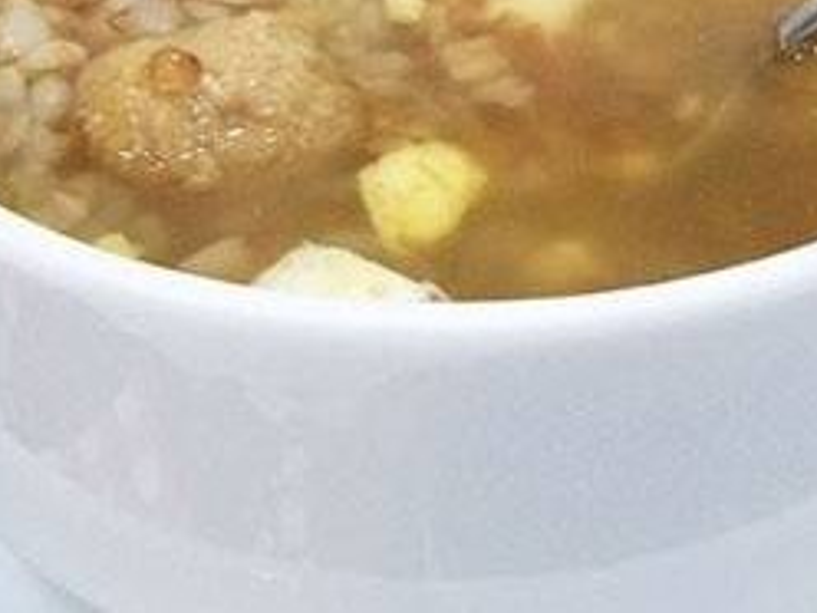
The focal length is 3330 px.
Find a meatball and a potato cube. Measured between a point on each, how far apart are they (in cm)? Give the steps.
Meatball: at (215, 107), depth: about 28.4 cm
Potato cube: at (340, 275), depth: about 26.1 cm
Gap in the image plane: about 1.8 cm
Depth gap = 28.4 - 26.1 = 2.3 cm
Total distance = sqrt(gap in the image plane^2 + depth gap^2) = sqrt(1.8^2 + 2.3^2) = 2.9 cm
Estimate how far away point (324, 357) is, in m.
0.236
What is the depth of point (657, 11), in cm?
30.1
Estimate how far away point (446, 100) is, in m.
0.291
